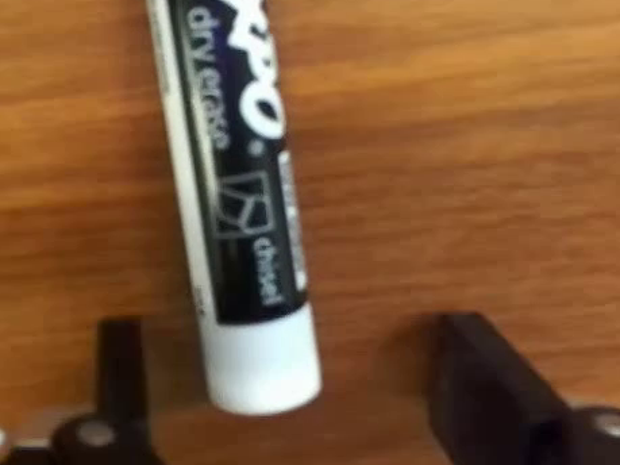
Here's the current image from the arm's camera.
(1) What's the depth of the marker at (231, 114) in this frame in centimetres?
Solution: Estimated at 15.4 centimeters.
(2) What's the range from the camera to the spot at (183, 6) in centimetres?
Solution: 14.9 centimeters or so.
(3) Give me the range from the camera to the spot at (156, 268). In centimetres, please.
Solution: It's 17.1 centimeters away.
(4) How far off is the spot at (134, 268) from whoever took this picture in centimetres?
Solution: Roughly 17.0 centimeters from the viewpoint.
(5) How far is the spot at (617, 292) from me, looking through this camera in centimetres?
Solution: That's 18.5 centimeters.
(6) Depth of the spot at (347, 62) from the viewer in centimetres?
Solution: About 16.8 centimeters.
(7) Distance from camera to the spot at (49, 233): does it exceed 30 centimeters? (yes/no)
Solution: no
